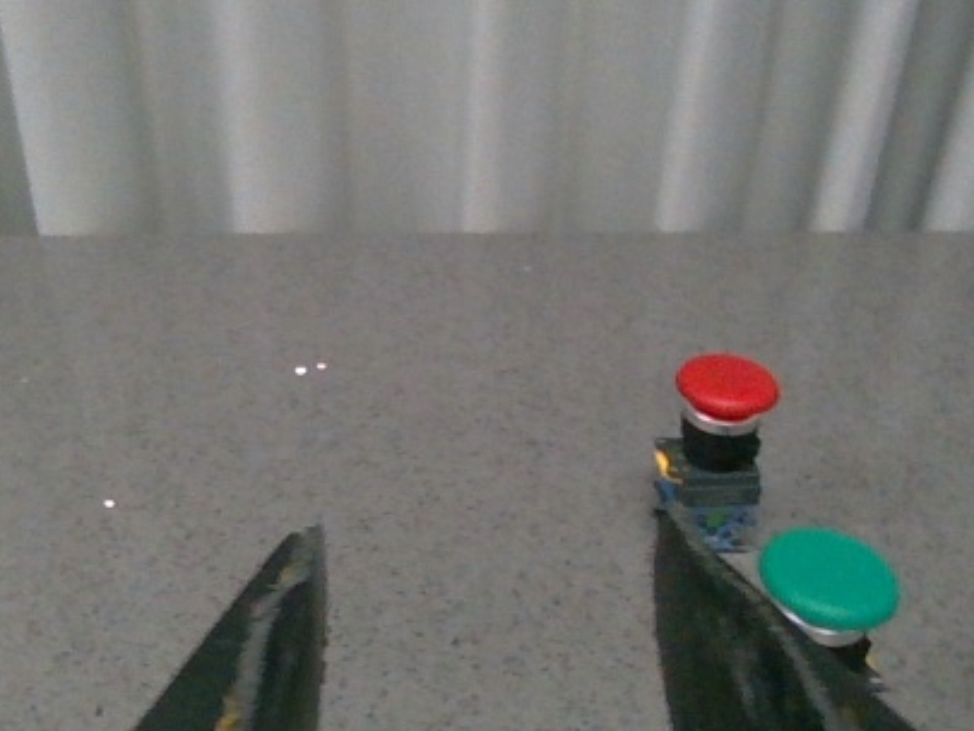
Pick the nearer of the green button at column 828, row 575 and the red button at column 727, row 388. Checking the green button at column 828, row 575 against the red button at column 727, row 388, the one with less depth is the green button.
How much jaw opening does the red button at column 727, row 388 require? The red button at column 727, row 388 is approximately 1.4 in in width.
